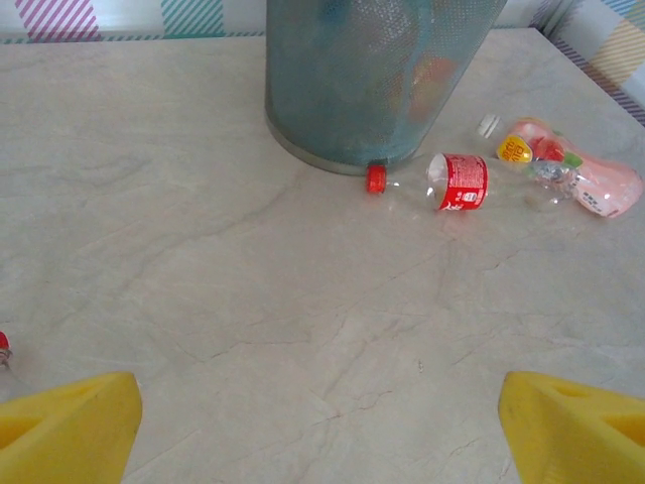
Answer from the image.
Right or left: which way to slide the gripper toward the red label at x=467, y=187?
Answer:
Confirmed: right.
How much more forward travel do the fingers need to be level with the red label at x=467, y=187?
Answer:
Roughly 34.5 centimeters ahead of the tips.
